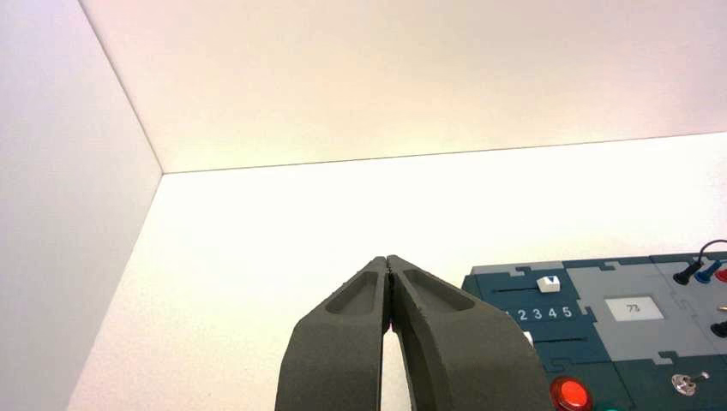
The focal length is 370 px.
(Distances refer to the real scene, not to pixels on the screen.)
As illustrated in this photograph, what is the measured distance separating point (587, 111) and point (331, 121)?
0.43 metres

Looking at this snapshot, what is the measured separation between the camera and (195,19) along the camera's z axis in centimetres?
47.6

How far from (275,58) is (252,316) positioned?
349 mm

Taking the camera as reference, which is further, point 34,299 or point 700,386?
point 34,299

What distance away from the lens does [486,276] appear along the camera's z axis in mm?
392

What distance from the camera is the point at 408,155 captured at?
0.66m

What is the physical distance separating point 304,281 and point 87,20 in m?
0.44

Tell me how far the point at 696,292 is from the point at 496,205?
0.26 metres

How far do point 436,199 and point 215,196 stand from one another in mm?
355

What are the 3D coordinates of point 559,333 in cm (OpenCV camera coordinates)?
(18.6, 12.1, 34.7)

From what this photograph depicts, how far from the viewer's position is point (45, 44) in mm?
400

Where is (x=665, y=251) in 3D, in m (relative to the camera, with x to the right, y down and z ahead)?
(0.424, 0.063, 0.512)

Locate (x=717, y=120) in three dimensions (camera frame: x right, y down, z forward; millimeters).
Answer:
(643, -156, 666)

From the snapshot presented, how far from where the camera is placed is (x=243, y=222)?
0.56 metres

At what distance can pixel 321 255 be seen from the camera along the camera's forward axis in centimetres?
51.8

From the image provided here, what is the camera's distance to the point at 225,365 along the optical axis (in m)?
0.42

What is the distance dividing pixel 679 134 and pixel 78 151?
95.8cm

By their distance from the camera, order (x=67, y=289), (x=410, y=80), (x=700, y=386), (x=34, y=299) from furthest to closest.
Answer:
1. (x=410, y=80)
2. (x=67, y=289)
3. (x=34, y=299)
4. (x=700, y=386)

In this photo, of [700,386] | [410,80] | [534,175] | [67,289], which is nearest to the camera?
[700,386]

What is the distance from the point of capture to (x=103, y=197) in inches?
18.84

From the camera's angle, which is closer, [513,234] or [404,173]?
[513,234]

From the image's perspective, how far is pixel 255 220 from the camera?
565 mm

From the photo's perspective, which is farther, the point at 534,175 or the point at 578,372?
the point at 534,175
